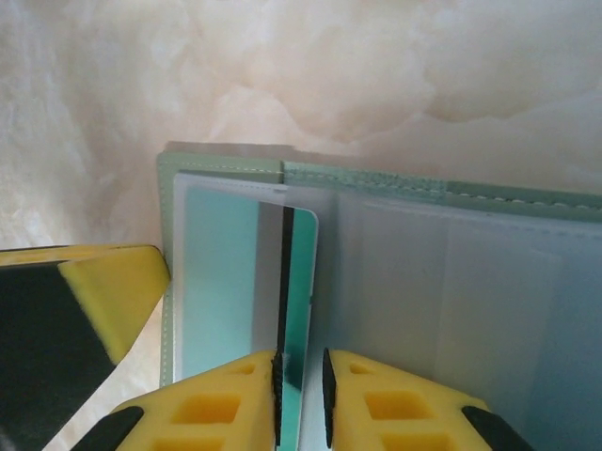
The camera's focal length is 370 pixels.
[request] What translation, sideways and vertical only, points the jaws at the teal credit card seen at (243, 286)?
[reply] 0.7 in to the left, then 0.2 in up
